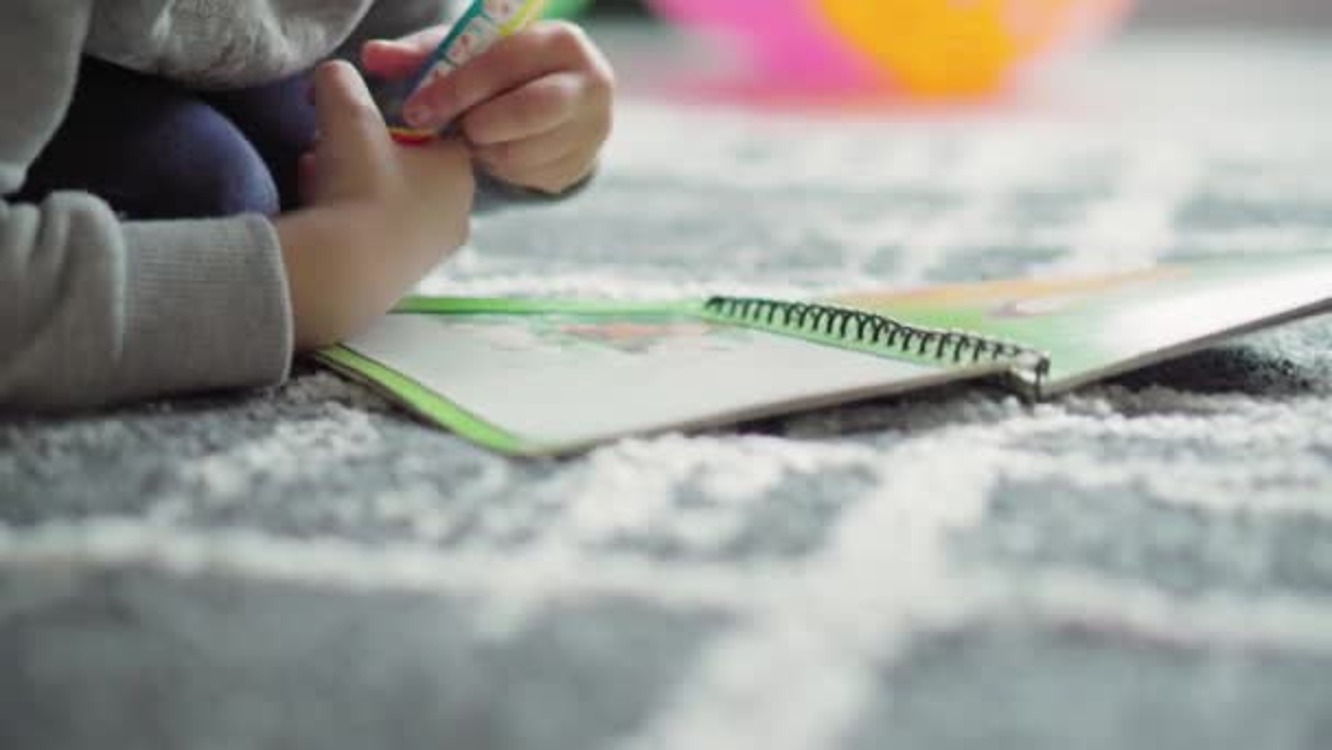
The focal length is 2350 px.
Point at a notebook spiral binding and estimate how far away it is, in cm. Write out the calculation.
Pixel: (875, 332)
Edges: (708, 301), (1046, 362)
Size in the image = √((1046 - 708)² + (362 - 301)²) = 343 px
Actual size ≈ 11.5 cm
Depth = focal length · actual size / size in the image = 2350 · 11.5 / 343 = 78.8 cm
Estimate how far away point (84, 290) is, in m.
0.721
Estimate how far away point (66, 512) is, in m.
0.651
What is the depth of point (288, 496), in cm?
66.8
